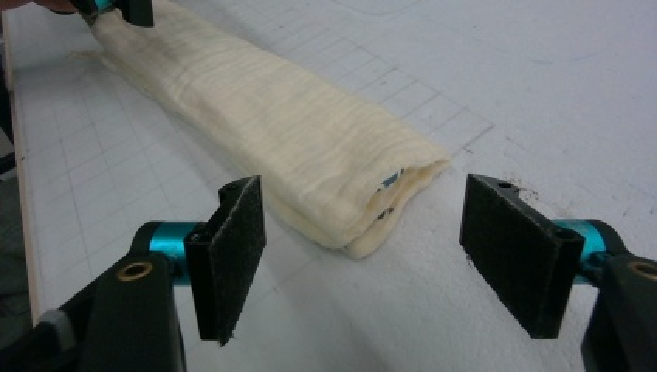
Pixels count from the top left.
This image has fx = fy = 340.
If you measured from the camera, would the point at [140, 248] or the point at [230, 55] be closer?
The point at [140, 248]

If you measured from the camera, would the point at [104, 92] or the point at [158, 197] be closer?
The point at [158, 197]

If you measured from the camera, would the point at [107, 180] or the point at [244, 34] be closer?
The point at [107, 180]

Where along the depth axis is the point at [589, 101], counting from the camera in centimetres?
18.1 centimeters

